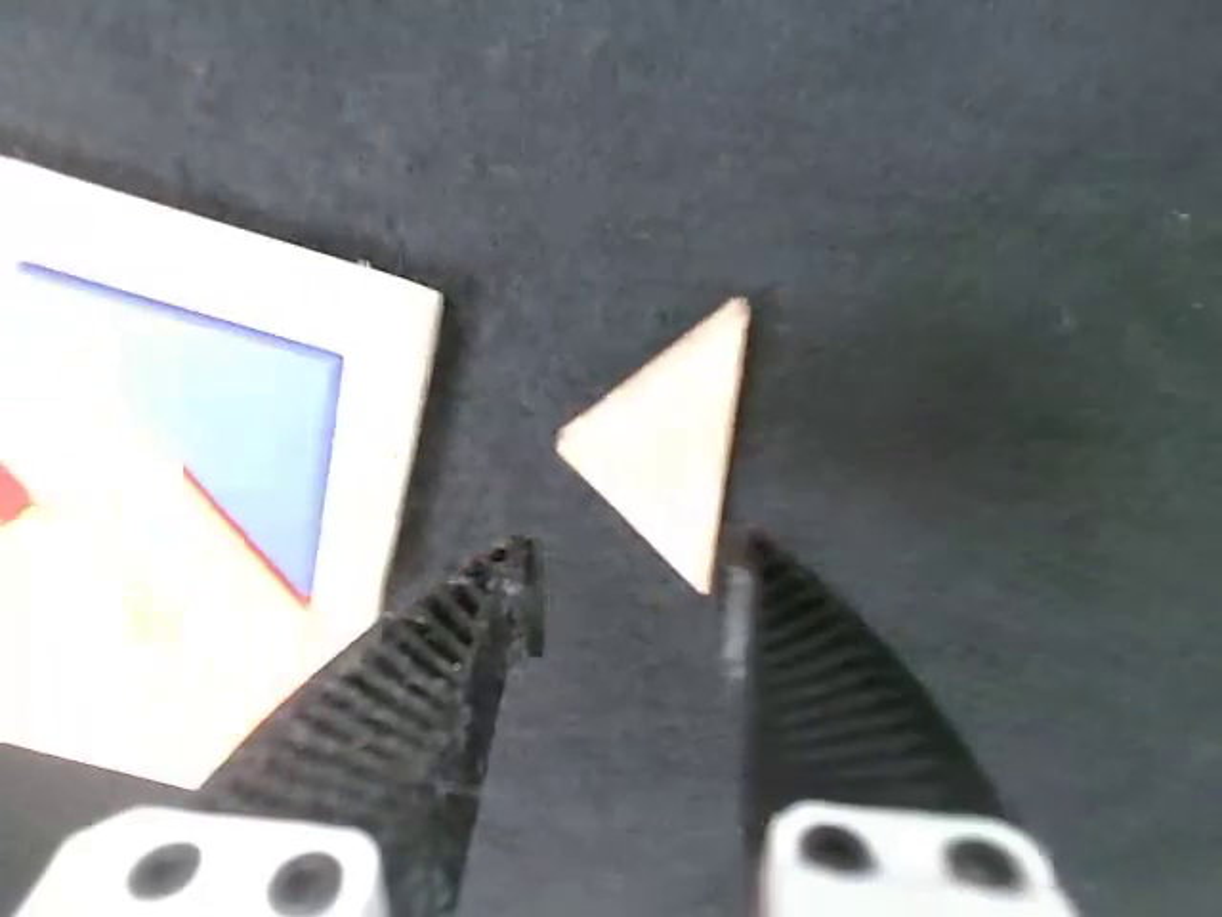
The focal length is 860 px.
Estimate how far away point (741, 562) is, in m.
0.122
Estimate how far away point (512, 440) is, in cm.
14.2
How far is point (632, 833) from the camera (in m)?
0.192
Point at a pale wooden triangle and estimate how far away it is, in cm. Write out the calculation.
Location: (652, 447)
Opposite edges: (569, 423), (730, 447)
Size in the image = √((730 - 569)² + (447 - 423)²) = 163 px
Actual size ≈ 2.6 cm
Depth = focal length · actual size / size in the image = 860 · 2.6 / 163 = 13.7 cm
